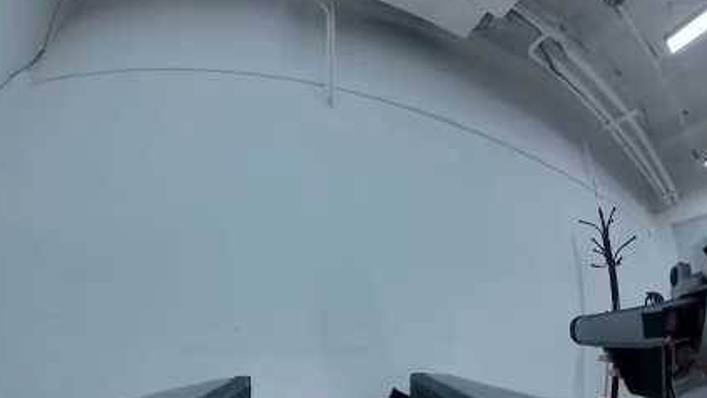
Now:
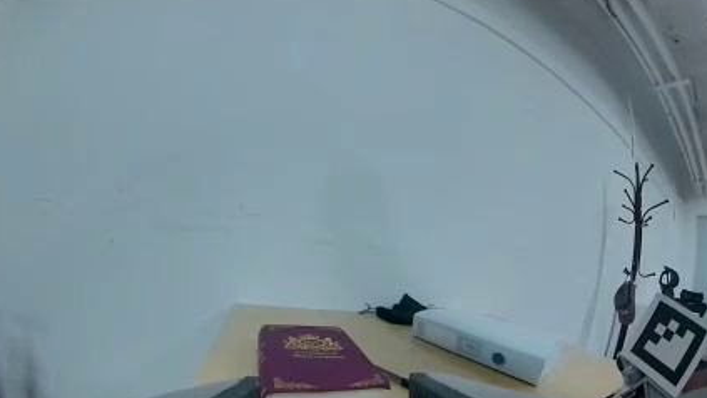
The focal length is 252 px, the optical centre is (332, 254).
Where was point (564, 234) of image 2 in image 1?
[539, 296]
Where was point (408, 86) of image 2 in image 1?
[375, 196]
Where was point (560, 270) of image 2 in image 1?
[542, 329]
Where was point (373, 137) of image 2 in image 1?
[348, 251]
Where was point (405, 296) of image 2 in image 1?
[394, 391]
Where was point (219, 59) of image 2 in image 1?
[205, 189]
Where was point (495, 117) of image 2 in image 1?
[458, 207]
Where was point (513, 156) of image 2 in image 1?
[479, 238]
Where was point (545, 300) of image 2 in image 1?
[532, 361]
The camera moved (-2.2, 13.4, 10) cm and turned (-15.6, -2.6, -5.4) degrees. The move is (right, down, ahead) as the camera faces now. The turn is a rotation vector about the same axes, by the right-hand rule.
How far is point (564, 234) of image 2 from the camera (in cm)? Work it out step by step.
Same point in image 1: (539, 296)
Lens distortion: too large to triangulate
Estimated depth ≈ 106.7 cm
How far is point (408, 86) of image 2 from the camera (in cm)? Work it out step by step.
Same point in image 1: (375, 196)
Lens distortion: too large to triangulate
Estimated depth ≈ 79.8 cm
